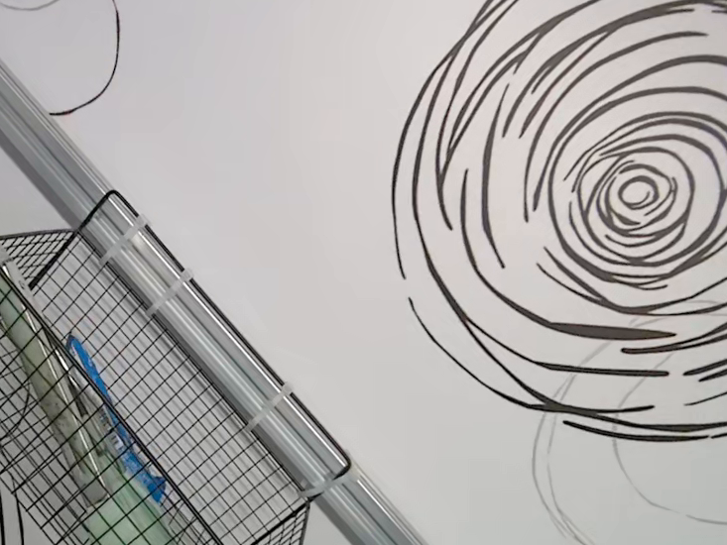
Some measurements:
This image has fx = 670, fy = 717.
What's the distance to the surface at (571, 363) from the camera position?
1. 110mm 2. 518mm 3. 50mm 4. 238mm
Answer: 2
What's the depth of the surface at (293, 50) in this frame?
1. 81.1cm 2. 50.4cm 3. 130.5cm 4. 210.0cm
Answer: 2
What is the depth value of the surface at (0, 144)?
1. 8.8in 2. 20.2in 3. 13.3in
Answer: 2
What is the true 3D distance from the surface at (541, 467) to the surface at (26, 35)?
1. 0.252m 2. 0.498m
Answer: 2
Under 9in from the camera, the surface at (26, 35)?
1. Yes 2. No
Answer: 2
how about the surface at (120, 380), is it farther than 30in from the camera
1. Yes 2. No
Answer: 2
